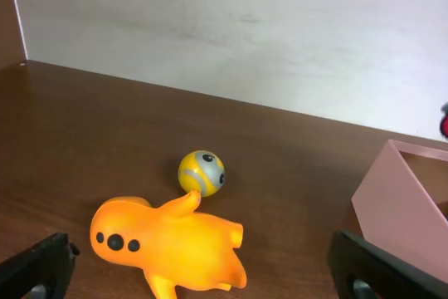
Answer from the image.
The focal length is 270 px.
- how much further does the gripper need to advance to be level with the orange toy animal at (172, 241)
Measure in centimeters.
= 9
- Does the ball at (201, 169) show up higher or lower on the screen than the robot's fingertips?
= higher
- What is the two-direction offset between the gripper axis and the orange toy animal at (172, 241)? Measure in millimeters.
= left by 25 / down by 87
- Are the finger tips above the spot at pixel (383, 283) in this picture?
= yes
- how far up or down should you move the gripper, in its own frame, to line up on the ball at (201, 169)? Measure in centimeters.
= down by 8
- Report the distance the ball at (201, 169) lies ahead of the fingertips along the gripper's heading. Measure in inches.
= 8
